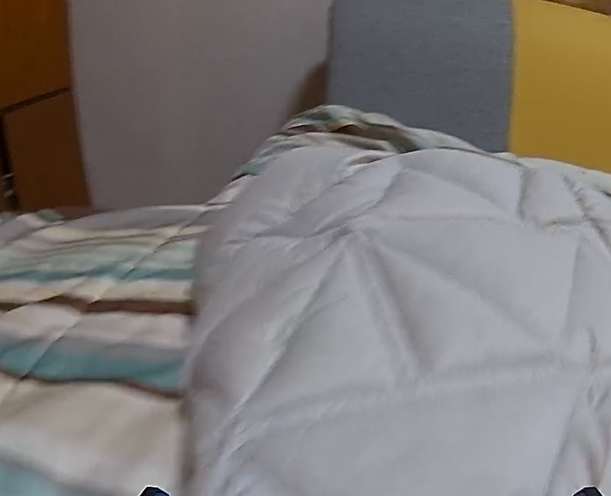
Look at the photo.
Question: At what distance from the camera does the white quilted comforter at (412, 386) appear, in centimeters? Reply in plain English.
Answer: The camera is 12.6 cm from the white quilted comforter at (412, 386).

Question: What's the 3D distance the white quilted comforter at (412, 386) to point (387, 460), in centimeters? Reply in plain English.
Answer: ~2.5 cm

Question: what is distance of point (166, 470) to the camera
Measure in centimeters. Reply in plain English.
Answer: About 21.7 cm from the camera.

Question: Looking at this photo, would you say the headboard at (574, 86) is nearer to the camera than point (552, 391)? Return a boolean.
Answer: False

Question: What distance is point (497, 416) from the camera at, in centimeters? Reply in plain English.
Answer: 11.4 cm.

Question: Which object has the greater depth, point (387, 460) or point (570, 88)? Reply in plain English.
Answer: Point (570, 88) sits farther back.

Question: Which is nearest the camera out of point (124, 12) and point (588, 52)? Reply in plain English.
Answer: Going with point (588, 52).

